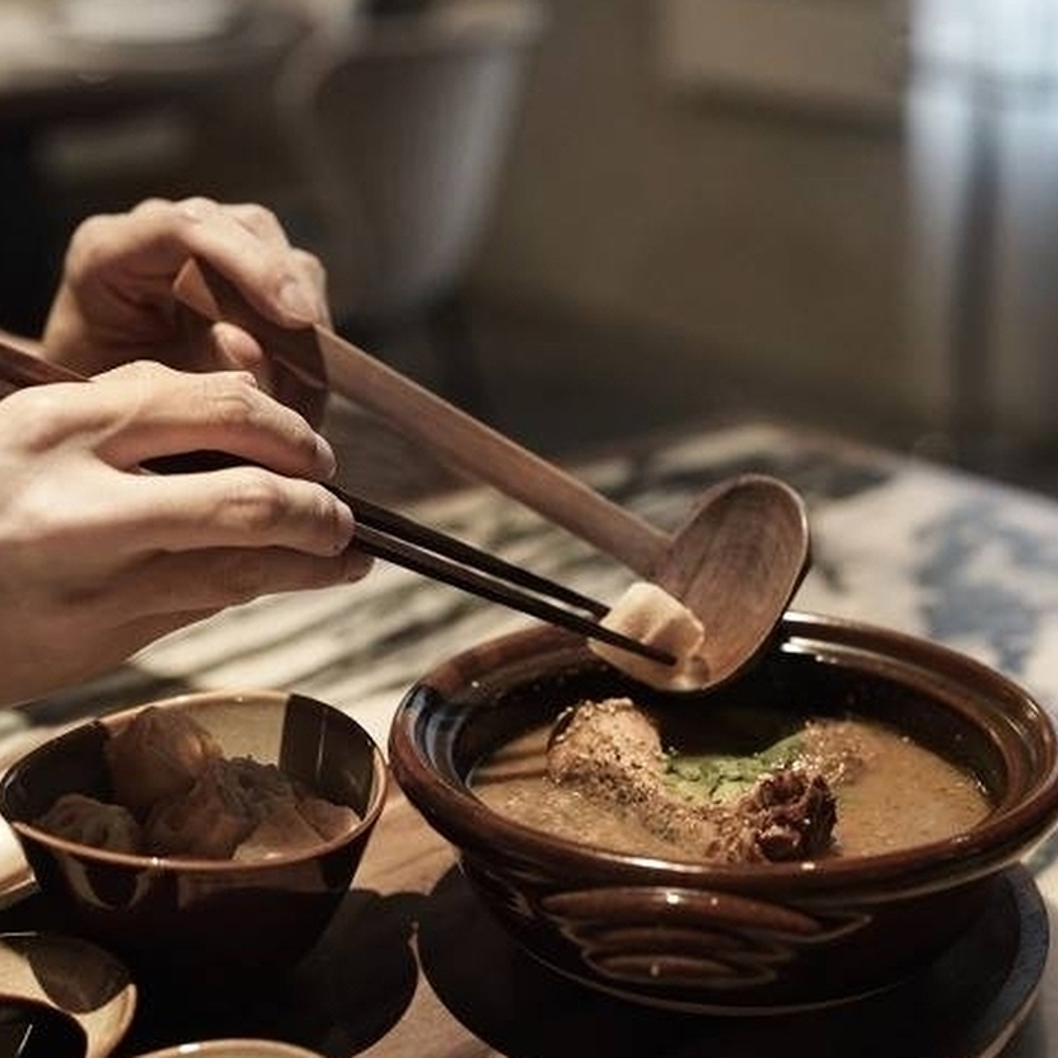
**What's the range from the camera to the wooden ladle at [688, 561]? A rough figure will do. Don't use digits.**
Ninety-six centimetres.

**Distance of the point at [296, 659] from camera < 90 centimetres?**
No.

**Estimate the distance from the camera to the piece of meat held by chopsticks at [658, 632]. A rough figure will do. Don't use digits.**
Ninety centimetres.

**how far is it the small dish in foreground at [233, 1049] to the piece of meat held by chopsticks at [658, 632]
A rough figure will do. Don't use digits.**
Twenty-two centimetres.

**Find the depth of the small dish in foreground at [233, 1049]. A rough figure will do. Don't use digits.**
Seventy-six centimetres.

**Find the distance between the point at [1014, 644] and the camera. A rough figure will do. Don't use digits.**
One hundred nine centimetres.

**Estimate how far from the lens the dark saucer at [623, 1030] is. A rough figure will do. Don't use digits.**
Eighty-one centimetres.

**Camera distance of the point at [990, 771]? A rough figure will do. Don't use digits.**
Eighty-six centimetres.

